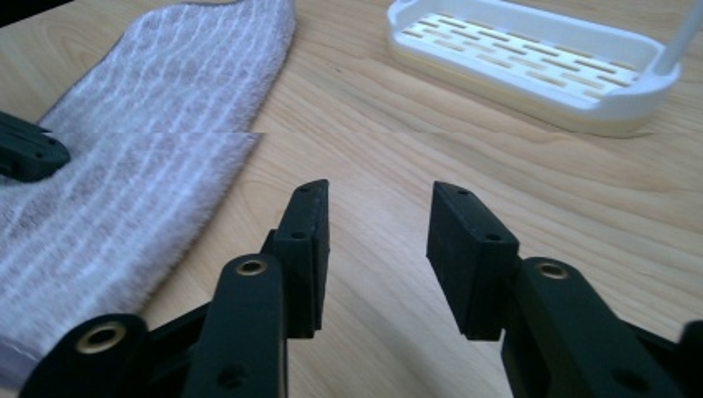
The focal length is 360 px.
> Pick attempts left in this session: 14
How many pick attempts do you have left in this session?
14 pick attempts
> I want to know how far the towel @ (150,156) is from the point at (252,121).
2.4 inches
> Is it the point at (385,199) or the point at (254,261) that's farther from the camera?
the point at (385,199)
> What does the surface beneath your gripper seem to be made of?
It seems to be made of wood or a wood-look material.
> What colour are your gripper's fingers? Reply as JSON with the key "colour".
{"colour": "black"}
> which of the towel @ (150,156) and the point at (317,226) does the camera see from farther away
the towel @ (150,156)
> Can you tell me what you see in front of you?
My open black gripper is over a light wooden surface, with a striped greyish cloth on the left, another dark gripper-like part at the left edge, and a white slotted tray at the top right.
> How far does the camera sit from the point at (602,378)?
1.8 inches
